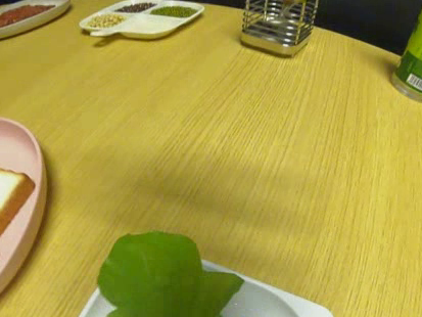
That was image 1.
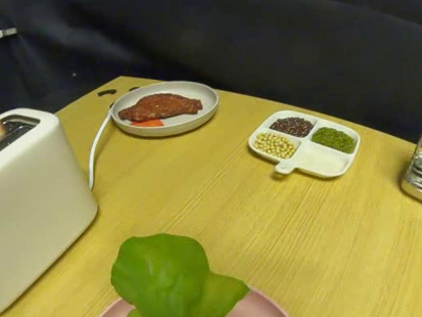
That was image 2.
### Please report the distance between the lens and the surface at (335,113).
I'd say 649 mm.

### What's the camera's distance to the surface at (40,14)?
824 mm, roughly.

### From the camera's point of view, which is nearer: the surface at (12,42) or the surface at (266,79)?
That's the surface at (266,79).

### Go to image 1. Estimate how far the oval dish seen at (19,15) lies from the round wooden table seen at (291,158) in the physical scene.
578 mm or so.

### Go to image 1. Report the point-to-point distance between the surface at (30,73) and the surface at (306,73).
Around 333 mm, point to point.

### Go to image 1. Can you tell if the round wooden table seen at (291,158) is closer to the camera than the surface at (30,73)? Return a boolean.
True

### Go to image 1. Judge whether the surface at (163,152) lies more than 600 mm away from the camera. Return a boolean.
False

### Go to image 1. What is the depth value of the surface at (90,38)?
Around 440 mm.

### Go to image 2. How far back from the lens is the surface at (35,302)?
It's about 298 mm away.

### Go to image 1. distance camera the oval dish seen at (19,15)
Roughly 507 mm from the viewpoint.

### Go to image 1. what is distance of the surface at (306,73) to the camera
The surface at (306,73) sits about 374 mm away.

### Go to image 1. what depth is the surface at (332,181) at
Close to 254 mm.

